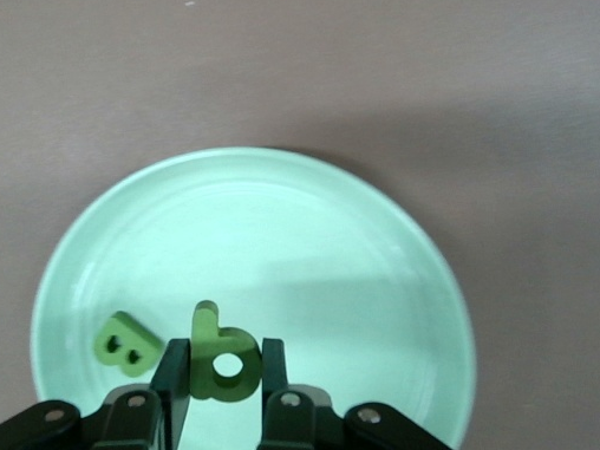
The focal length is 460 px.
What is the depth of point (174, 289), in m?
0.23
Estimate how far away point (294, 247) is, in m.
0.22
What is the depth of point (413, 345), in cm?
21.1
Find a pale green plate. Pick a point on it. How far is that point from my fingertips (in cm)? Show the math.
Where the fingertips would meet: pixel (224, 382), depth ~ 16.4 cm
Pale green plate: pixel (308, 260), depth ~ 21.7 cm
Ahead = object depth - fingertip depth = 21.7 - 16.4 = 5.3 cm
Right of the fingertips ~ 3.7 cm
Down from the fingertips ~ -3.8 cm
Distance = sqrt(ahead**2 + right**2 + down**2) = sqrt(5.3**2 + 3.7**2 + (-3.8)**2) = 7.5 cm
